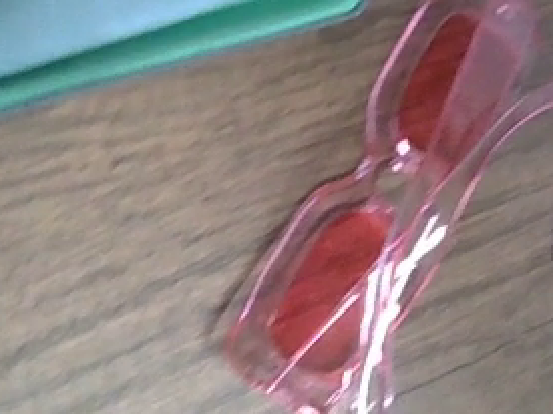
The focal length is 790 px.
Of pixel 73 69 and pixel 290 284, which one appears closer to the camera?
pixel 73 69

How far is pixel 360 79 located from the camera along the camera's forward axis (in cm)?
24.4

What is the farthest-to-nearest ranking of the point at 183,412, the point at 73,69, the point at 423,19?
1. the point at 423,19
2. the point at 183,412
3. the point at 73,69

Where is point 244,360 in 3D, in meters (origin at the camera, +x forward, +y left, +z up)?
(0.232, 0.009, -0.044)

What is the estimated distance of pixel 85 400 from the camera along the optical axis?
215 millimetres

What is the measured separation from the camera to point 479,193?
0.26 metres

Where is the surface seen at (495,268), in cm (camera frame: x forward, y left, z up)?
(26.5, -7.3, -2.0)

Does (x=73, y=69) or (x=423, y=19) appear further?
(x=423, y=19)

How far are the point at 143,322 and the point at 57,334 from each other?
0.02 metres

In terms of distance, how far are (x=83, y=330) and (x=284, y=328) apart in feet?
0.19

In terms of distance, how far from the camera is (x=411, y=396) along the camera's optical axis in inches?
9.98

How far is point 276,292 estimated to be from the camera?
23.5 cm

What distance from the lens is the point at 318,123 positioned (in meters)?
0.24

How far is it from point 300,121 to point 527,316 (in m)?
0.11

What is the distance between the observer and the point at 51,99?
208mm

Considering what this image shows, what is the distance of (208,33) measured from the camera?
0.21 m

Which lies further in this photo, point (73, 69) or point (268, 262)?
point (268, 262)

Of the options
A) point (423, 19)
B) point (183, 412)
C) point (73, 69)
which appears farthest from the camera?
point (423, 19)

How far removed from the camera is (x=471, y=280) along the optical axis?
0.858 feet

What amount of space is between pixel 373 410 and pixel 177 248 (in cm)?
8.1

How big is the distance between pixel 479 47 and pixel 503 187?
0.158 feet

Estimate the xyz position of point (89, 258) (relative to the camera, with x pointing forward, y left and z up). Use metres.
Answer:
(0.214, 0.050, -0.013)
